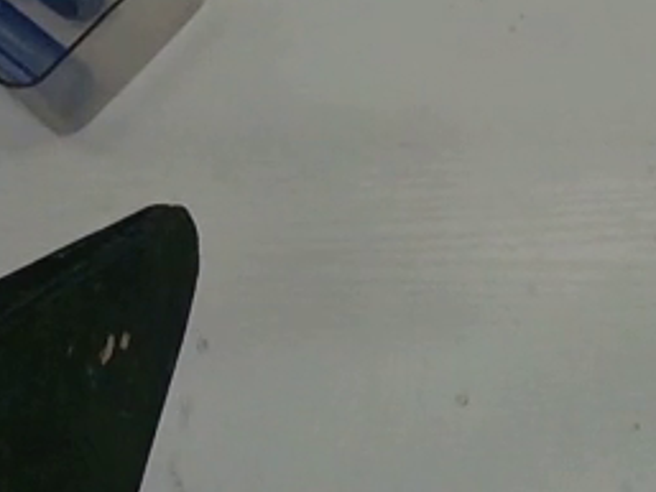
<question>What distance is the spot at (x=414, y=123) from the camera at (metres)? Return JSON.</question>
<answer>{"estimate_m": 0.378}</answer>
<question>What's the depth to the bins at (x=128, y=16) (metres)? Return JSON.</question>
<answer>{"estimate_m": 0.340}</answer>
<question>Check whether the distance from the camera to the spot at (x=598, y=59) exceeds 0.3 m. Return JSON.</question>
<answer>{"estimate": true}</answer>
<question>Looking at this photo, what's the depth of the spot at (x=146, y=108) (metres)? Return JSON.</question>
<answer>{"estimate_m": 0.379}</answer>
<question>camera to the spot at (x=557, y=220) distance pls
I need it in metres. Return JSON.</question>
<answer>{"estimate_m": 0.372}</answer>
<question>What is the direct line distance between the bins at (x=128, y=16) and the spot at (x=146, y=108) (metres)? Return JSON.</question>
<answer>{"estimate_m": 0.046}</answer>
